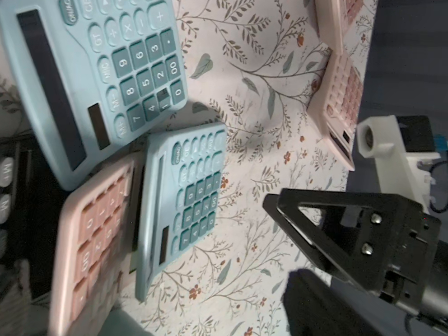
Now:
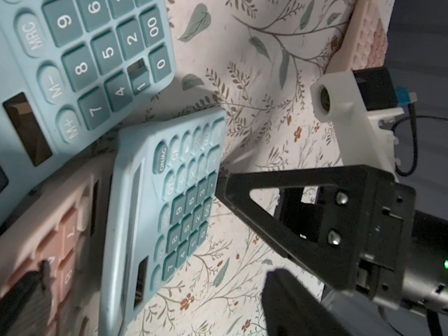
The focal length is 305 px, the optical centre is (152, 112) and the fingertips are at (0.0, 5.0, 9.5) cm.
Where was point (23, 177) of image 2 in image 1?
[94, 154]
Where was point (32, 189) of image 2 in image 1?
[98, 163]
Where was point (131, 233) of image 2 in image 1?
[157, 204]
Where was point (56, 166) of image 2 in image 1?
[112, 151]
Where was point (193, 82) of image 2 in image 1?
[200, 108]
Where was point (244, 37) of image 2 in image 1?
[237, 77]
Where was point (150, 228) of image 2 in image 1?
[170, 204]
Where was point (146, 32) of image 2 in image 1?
[169, 71]
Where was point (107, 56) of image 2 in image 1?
[145, 84]
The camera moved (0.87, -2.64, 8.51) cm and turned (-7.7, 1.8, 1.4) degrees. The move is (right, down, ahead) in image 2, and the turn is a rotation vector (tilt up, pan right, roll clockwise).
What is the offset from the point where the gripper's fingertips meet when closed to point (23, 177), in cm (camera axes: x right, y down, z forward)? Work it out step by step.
Match in image 1: (94, 154)
Lens distortion: small
With the camera's turn undone = (94, 154) rotated by (7.7, -1.8, -1.4) degrees = (85, 114)
Parallax in y = 114 − 177 = -63 px
Pixels from centre = 114 − 112 = 2 px
Depth = (focal length × move down − pixels from centre × move ahead) ÷ parallax = (305 × (-2.64) − 2 × 8.51) ÷ (-63) = (-805.2 − 17.02) ÷ (-63) = -822.22 ÷ (-63) = 13.1 cm
Right of the camera ≈ -5.5 cm
Down from the camera ≈ 2.6 cm
Offset = (right, down, depth) − fingertips = (-5.5, 2.6, 13.1) − (0.0, 5.0, 9.5) = (-5.5, -2.4, 3.6) cm
Between the fingers? no
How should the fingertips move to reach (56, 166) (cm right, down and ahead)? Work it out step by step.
Match in image 1: (112, 151)
Lens distortion: small
With the camera's turn undone = (112, 151) rotated by (7.7, -1.8, -1.4) degrees = (103, 111)
Parallax in y = 111 − 166 = -55 px
Pixels from centre = 111 − 112 = -1 px
Depth = (focal length × move down − pixels from centre × move ahead) ÷ parallax = (305 × (-2.64) − (-1) × 8.51) ÷ (-55) = (-805.2 − (-8.51)) ÷ (-55) = -796.69 ÷ (-55) = 14.5 cm
Right of the camera ≈ -4.5 cm
Down from the camera ≈ 2.4 cm
Offset = (right, down, depth) − fingertips = (-4.5, 2.4, 14.5) − (0.0, 5.0, 9.5) = (-4.5, -2.6, 5.0) cm
Between the fingers? no
